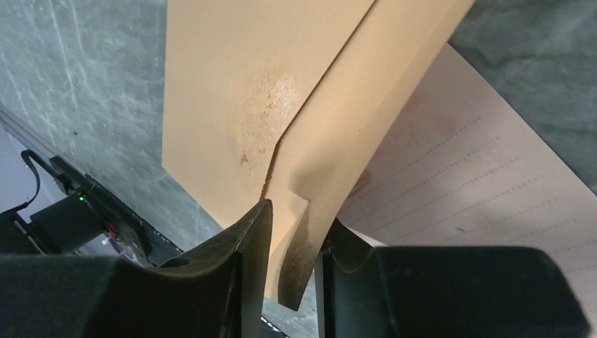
How far are you from the envelope seen at (295, 73)? Measure from the fingertips. Answer in cm. Reply in plain English. -> roughly 6.3 centimeters
